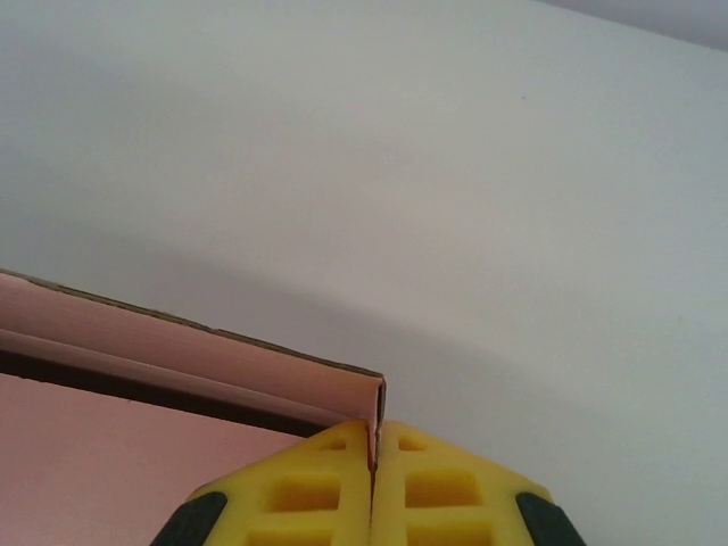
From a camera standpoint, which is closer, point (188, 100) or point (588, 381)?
point (588, 381)

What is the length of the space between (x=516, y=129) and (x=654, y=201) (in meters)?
0.10

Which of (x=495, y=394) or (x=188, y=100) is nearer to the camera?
(x=495, y=394)

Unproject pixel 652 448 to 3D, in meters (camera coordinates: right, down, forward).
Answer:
(0.133, 0.082, 0.204)

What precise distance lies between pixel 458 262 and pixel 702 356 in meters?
0.14

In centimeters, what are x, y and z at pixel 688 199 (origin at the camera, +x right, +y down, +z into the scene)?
(21.9, -4.9, 29.8)

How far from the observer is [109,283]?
0.758 feet

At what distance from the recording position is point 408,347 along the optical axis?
224 mm

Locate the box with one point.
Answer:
(147,353)

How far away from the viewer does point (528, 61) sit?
37.6 cm

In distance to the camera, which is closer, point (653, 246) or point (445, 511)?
point (445, 511)

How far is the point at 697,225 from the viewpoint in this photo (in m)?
0.28

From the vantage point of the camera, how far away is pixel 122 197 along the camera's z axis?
26.4cm

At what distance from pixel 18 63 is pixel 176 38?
11.4 cm

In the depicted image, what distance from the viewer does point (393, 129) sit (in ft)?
1.03

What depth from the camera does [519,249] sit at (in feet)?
0.87

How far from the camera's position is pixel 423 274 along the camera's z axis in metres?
0.25

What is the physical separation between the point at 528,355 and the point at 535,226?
8.8cm
